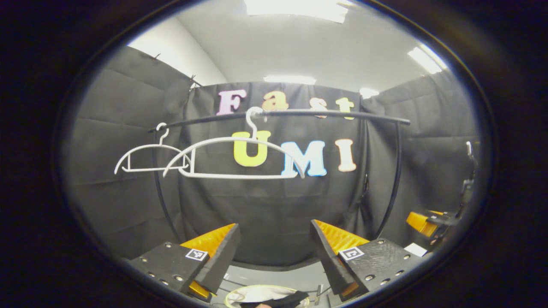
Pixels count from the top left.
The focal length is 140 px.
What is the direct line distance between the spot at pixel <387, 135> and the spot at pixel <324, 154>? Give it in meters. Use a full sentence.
The spot at pixel <387, 135> and the spot at pixel <324, 154> sit about 0.61 meters from each other.
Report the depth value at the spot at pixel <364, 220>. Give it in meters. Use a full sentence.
The spot at pixel <364, 220> has a depth from the camera of 0.89 meters.
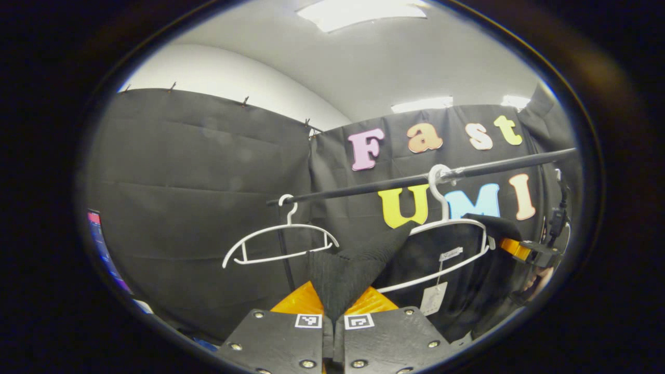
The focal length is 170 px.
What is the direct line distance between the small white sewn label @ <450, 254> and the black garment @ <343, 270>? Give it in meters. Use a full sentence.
The small white sewn label @ <450, 254> and the black garment @ <343, 270> sit about 0.22 meters from each other.
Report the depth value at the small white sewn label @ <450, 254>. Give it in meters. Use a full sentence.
The small white sewn label @ <450, 254> has a depth from the camera of 0.20 meters.
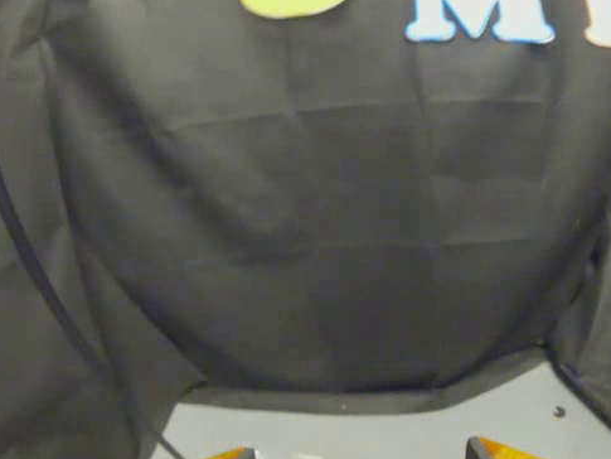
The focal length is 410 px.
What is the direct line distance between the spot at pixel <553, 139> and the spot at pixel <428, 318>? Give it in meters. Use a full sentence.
The spot at pixel <553, 139> and the spot at pixel <428, 318> sit about 0.62 meters from each other.
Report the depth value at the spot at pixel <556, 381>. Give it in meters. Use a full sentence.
The spot at pixel <556, 381> has a depth from the camera of 0.94 meters.
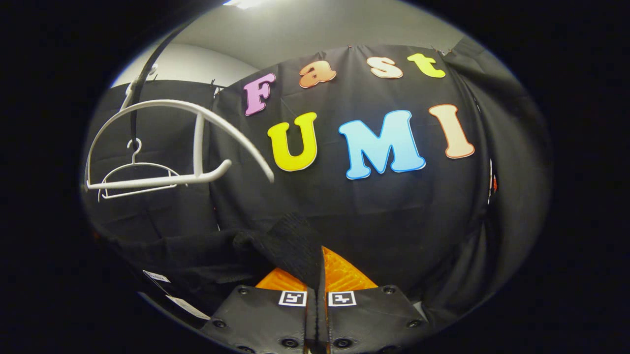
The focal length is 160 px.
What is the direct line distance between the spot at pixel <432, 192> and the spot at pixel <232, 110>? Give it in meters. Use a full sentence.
The spot at pixel <432, 192> and the spot at pixel <232, 110> sit about 1.37 meters from each other.
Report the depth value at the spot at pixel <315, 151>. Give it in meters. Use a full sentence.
The spot at pixel <315, 151> has a depth from the camera of 0.73 meters.
